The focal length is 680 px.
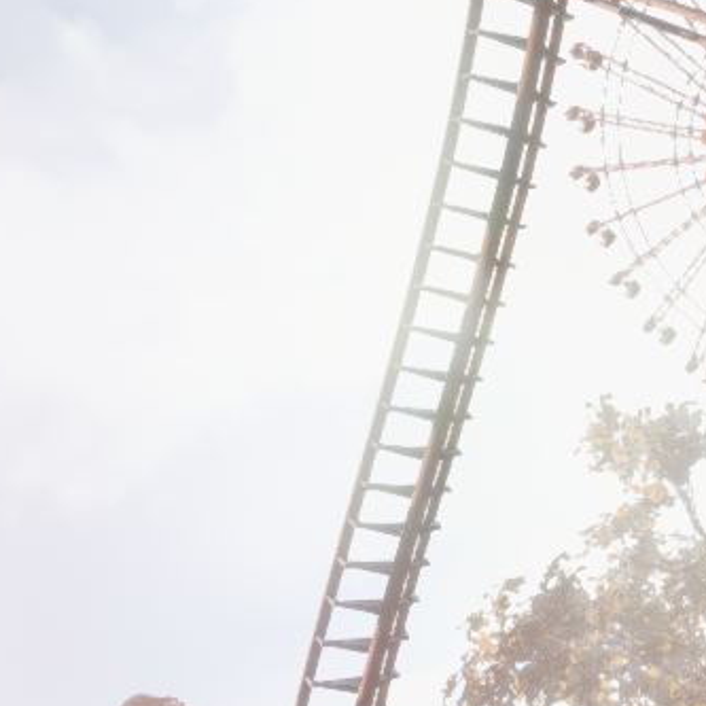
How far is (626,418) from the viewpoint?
69.8 metres

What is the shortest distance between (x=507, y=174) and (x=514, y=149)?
1.73ft

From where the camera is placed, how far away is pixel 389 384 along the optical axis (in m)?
15.0

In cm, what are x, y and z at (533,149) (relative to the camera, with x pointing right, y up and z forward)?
(414, 462, 1460)

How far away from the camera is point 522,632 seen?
2009 inches

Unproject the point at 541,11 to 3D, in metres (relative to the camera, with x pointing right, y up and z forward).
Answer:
(3.81, 6.83, 12.75)

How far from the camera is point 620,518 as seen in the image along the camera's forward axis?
58904mm

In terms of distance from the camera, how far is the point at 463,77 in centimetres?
1345

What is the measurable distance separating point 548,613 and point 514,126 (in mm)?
43029

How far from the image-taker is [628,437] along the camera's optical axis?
69.0m

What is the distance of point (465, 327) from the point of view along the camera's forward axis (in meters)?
14.2

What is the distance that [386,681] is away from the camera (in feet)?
53.4

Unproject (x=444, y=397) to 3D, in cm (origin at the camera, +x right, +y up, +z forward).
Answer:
(210, -92, 1458)

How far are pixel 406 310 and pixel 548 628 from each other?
43036 mm

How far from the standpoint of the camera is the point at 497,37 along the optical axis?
1309 cm

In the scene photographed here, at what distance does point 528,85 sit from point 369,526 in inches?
392
